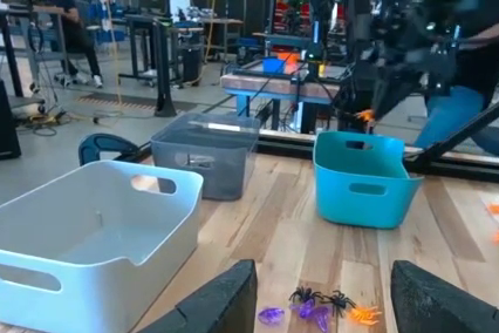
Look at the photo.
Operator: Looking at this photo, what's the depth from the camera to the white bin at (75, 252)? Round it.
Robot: 41 centimetres
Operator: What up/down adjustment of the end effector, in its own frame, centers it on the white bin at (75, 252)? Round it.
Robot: down 12 centimetres
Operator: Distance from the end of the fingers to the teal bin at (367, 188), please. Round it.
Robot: 39 centimetres
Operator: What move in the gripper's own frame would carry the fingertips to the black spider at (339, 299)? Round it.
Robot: right 3 centimetres, down 15 centimetres, forward 23 centimetres
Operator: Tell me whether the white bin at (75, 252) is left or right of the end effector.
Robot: left
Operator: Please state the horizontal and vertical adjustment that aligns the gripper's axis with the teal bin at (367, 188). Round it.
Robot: right 8 centimetres, down 8 centimetres
